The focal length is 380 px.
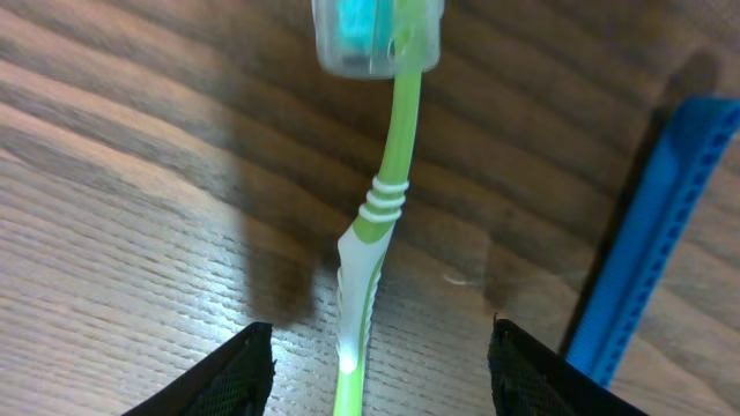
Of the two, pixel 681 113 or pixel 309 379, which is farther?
pixel 309 379

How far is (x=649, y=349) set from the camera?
0.109 meters

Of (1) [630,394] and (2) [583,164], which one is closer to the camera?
(2) [583,164]

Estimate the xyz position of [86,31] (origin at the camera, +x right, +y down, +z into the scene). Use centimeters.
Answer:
(-6.3, -3.9, 8.1)

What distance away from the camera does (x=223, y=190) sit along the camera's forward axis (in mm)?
93

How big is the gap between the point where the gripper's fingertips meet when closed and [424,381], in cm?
2.9

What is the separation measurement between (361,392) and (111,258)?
0.250 feet

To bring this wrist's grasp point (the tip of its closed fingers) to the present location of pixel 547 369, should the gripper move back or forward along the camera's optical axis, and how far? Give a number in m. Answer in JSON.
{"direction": "back", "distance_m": 0.028}

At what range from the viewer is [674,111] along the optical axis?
8.7 centimetres

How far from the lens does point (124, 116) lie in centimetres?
8.7

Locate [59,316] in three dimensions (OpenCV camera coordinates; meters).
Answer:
(-0.087, 0.030, 0.103)

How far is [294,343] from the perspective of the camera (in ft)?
0.349

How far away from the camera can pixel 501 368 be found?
8.7 cm

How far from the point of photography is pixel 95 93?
0.085 meters

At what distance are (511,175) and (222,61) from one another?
7.2cm

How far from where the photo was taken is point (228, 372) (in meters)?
0.069

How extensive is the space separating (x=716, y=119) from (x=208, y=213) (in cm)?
11.6

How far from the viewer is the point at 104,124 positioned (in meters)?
0.087

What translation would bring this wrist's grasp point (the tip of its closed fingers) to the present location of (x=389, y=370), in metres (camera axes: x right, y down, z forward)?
(0.006, 0.014, 0.015)

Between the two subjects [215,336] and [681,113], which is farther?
[215,336]

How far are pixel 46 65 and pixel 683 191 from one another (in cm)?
14.5

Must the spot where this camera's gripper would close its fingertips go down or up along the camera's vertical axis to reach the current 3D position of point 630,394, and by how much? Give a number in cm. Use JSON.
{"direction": "down", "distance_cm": 2.4}

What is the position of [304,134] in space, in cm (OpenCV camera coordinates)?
(-1.6, -1.7, 8.8)

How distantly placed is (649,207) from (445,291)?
0.053m

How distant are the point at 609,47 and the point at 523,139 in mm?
27
